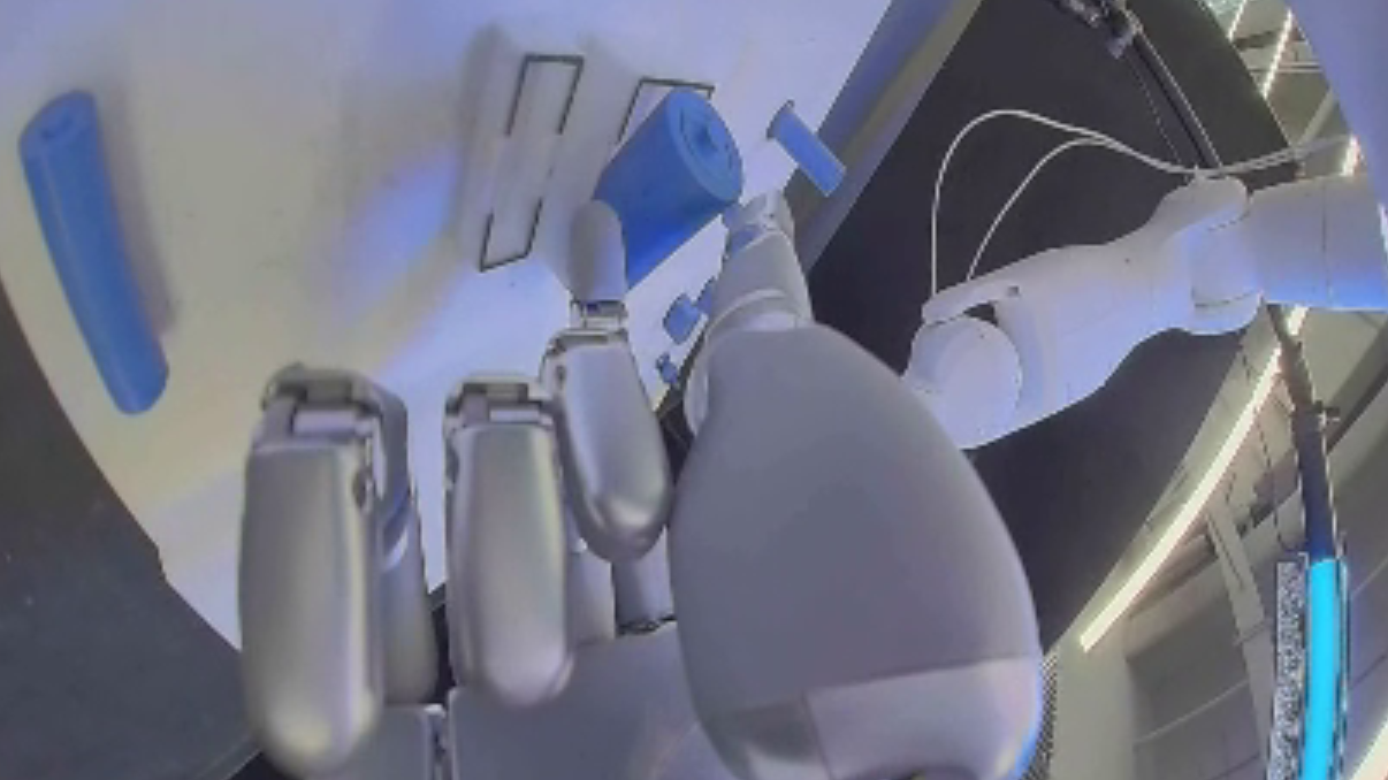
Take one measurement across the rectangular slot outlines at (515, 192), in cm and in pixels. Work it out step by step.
Actual span ≈ 5.5 cm
Opposite edges: (494, 267), (553, 58)
Span in the image = √((553 - 494)² + (267 - 58)²) = 217 px
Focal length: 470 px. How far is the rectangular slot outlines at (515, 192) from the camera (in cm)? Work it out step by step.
Depth = focal length × actual span / span in the image = 470 × 5.5 / 217 = 11.9 cm
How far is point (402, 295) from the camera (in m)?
0.126
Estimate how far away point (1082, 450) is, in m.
0.753
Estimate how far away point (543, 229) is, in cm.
14.2
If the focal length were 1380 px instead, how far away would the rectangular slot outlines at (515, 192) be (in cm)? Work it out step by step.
Depth = focal length × actual span / span in the image = 1380 × 5.5 / 217 = 35.0 cm
